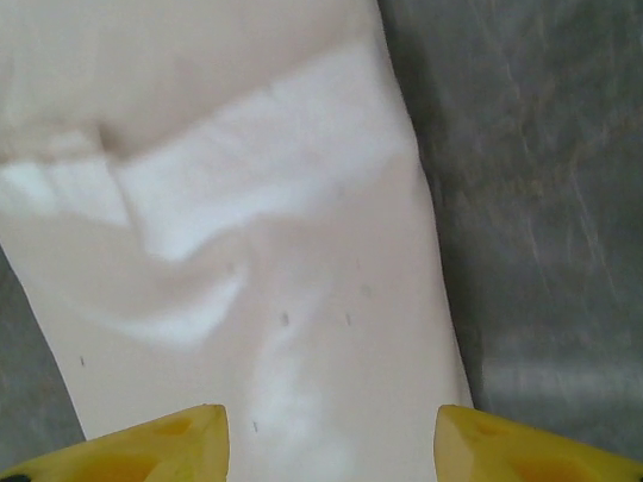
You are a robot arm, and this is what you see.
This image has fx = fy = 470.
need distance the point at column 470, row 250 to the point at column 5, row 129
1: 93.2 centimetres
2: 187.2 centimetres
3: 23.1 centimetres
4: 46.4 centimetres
3
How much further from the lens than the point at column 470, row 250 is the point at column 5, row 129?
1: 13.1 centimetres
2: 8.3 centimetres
2
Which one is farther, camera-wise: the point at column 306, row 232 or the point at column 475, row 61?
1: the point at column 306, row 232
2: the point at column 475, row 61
1
